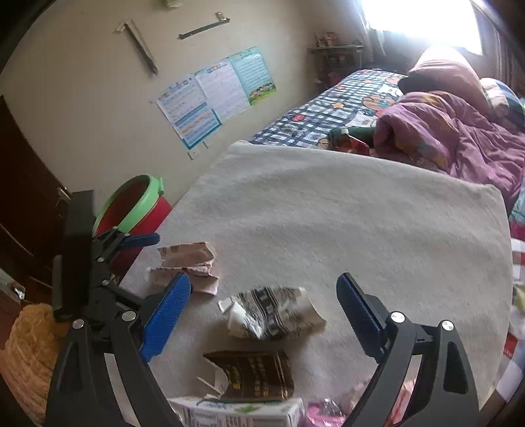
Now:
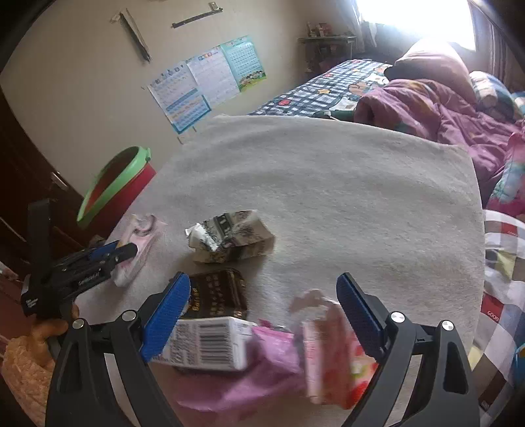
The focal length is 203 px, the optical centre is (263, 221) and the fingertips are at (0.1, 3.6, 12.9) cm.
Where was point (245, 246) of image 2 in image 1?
[293, 331]
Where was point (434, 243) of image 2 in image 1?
[470, 306]
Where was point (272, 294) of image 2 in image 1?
[318, 370]
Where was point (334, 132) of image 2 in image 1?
[375, 174]
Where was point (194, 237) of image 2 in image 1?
[234, 321]
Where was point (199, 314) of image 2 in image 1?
[242, 395]
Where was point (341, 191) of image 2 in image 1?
[387, 254]
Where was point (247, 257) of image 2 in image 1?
[292, 337]
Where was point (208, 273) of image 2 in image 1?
[251, 355]
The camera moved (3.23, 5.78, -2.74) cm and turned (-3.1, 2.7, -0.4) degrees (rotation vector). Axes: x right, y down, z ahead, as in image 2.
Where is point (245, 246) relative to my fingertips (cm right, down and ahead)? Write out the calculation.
Match in image 1: (293, 331)
Lens distortion: too large to triangulate
Estimated depth ≈ 17.8 cm
Right of the camera = (x - centre x) · depth / focal length = (245 - 263) · 17.8 / 203 = -1.6 cm
Down from the camera = (y - centre y) · depth / focal length = (246 - 221) · 17.8 / 203 = 2.2 cm
From the fingertips = (right, down, depth) - fingertips = (-1.6, 2.2, 17.8) - (0.1, 3.6, 12.9) = (-1.7, -1.4, 4.9) cm
If I closed now, would that point be between the fingertips? no
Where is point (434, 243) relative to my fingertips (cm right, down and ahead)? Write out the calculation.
Match in image 1: (470, 306)
Lens distortion: too large to triangulate
Estimated depth ≈ 14.4 cm
Right of the camera ≈ 16.7 cm
Down from the camera ≈ 2.2 cm
From the fingertips = (right, down, depth) - fingertips = (16.7, 2.2, 14.4) - (0.1, 3.6, 12.9) = (16.6, -1.4, 1.5) cm
If I closed now, would that point be between the fingertips? no
